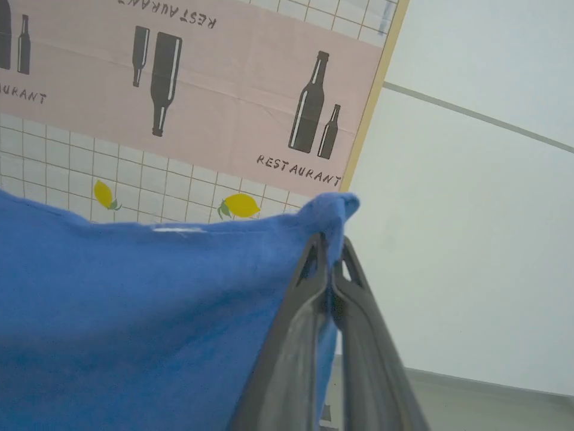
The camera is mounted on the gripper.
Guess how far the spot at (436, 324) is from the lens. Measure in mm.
The camera is 830 mm from the spot at (436, 324).

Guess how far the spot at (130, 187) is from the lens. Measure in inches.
Roughly 23.6 in.

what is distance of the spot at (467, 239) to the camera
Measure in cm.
Around 73.9 cm.

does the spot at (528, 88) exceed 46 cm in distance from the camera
Yes.

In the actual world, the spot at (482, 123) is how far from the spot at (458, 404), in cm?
They're about 84.7 cm apart.

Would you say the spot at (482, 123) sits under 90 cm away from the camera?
Yes.

